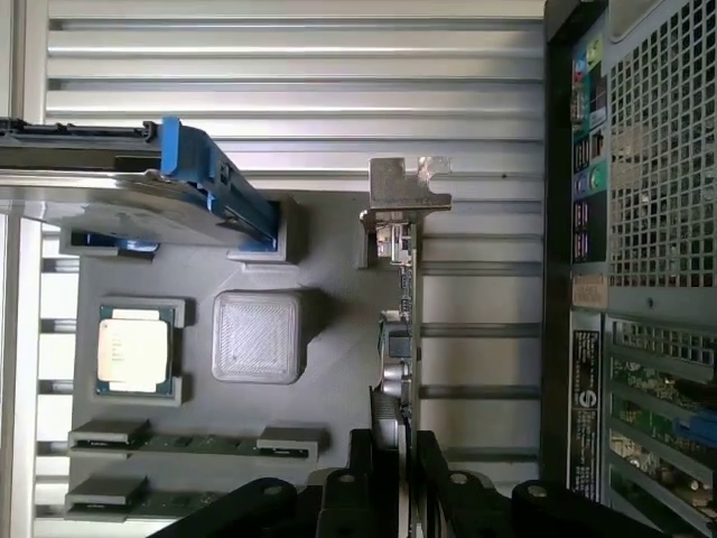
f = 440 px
### Say the depth of the hard drive at column 113, row 191.
That's 0.134 meters.

### Tell me the distance from the viewpoint to the gpu at column 400, row 335.
Roughly 0.136 meters.

### The point at column 298, row 39 from the processor chip at column 131, row 346, distance?
I'd say 0.220 meters.

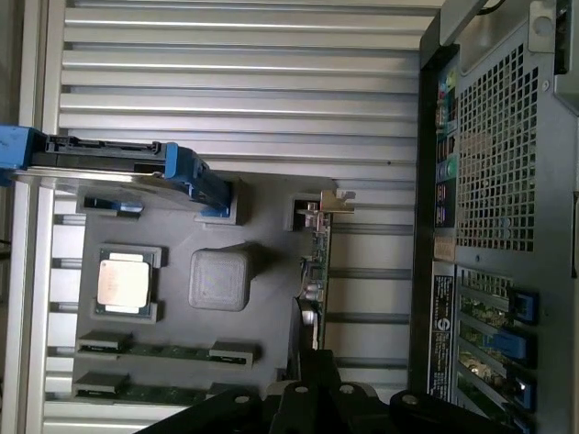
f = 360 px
### Say the depth of the square processor chip at column 121, row 281.
That's 0.297 meters.

### Tell me the distance from the viewpoint to the hard drive at column 113, row 167.
Roughly 0.166 meters.

### The gpu at column 317, row 273 from the square processor chip at column 121, row 281, distance?
I'd say 0.169 meters.

